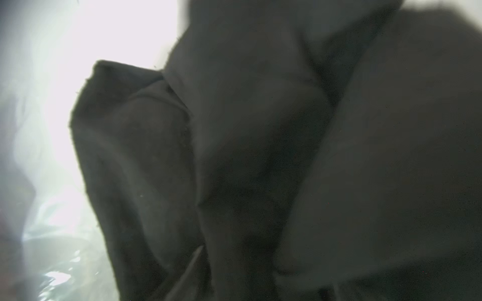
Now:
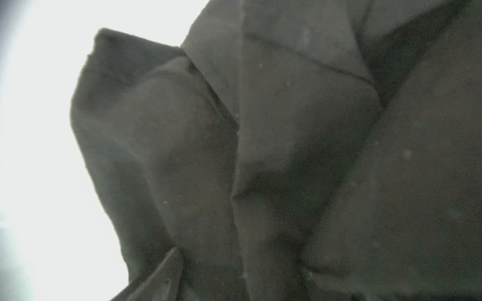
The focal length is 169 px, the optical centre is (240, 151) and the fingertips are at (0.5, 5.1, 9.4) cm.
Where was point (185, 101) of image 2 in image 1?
[164, 113]
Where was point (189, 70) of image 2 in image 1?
[167, 90]
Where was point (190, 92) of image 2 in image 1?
[168, 106]
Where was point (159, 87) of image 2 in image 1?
[143, 104]
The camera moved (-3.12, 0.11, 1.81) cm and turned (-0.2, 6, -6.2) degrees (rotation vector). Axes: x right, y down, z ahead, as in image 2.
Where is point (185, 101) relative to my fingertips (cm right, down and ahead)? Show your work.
Match in image 1: (164, 113)
Lens distortion: small
Corrected for the turn = (164, 113) rotated by (0.2, -6, 6.2) degrees = (147, 101)
Shift in x = 147 - 185 = -38 px
Pixels from centre = 147 - 240 = -93 px
Depth = (focal length * move right - pixels from centre * move ahead) / shift = (169 * (-3.12) - (-93) * 1.81) / (-38) = (-527.28 - (-168.33)) / (-38) = -358.95 / (-38) = 9.4 cm
Right of the camera ≈ -3.1 cm
Down from the camera ≈ -2.6 cm
From the fingertips = (right, down, depth) - fingertips = (-3.1, -2.6, 9.4) - (0.5, 5.1, 9.4) = (-3.6, -7.7, 0.0) cm
Between the fingers? no
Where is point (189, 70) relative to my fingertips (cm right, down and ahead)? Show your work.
Match in image 1: (167, 90)
Lens distortion: small
Corrected for the turn = (167, 90) rotated by (0.2, -6, 6.2) degrees = (152, 77)
Shift in x = 152 - 189 = -37 px
Pixels from centre = 152 - 240 = -88 px
Depth = (focal length * move right - pixels from centre * move ahead) / shift = (169 * (-3.12) - (-88) * 1.81) / (-37) = (-527.28 - (-159.28)) / (-37) = -368 / (-37) = 9.9 cm
Right of the camera ≈ -3.0 cm
Down from the camera ≈ -4.4 cm
From the fingertips = (right, down, depth) - fingertips = (-3.0, -4.4, 9.9) - (0.5, 5.1, 9.4) = (-3.5, -9.5, 0.5) cm
Between the fingers? no
